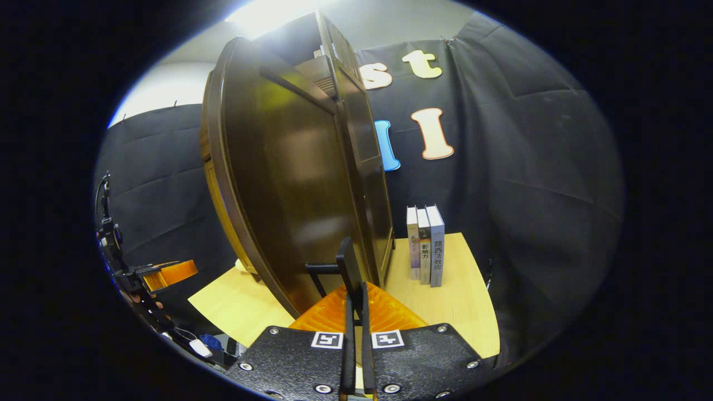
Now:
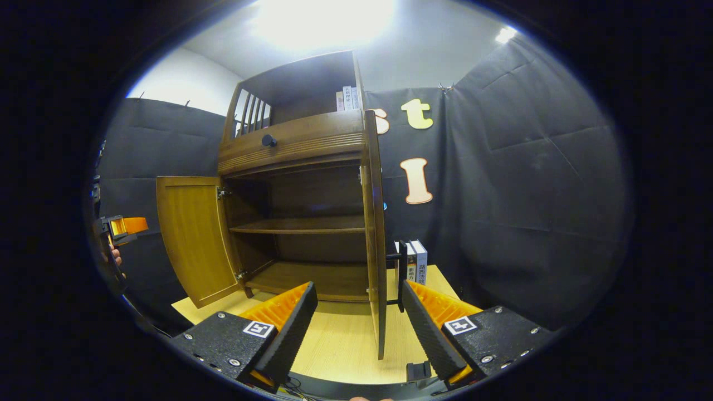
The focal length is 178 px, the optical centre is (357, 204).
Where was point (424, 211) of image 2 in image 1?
[445, 167]
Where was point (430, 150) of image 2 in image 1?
[444, 99]
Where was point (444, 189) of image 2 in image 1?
[466, 141]
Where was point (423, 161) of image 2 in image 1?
[438, 111]
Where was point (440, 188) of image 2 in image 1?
[461, 140]
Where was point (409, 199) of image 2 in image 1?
[426, 154]
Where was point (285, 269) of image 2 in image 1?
hidden
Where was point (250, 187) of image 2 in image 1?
hidden
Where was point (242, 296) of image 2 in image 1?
hidden
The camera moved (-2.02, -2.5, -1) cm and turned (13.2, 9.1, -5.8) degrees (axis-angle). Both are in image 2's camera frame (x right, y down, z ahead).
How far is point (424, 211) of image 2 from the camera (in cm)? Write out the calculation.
Same point in image 1: (445, 167)
Lens distortion: too large to triangulate
Depth ≈ 86.7 cm
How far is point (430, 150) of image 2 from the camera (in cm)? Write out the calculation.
Same point in image 1: (444, 99)
Lens distortion: too large to triangulate
Depth ≈ 86.1 cm
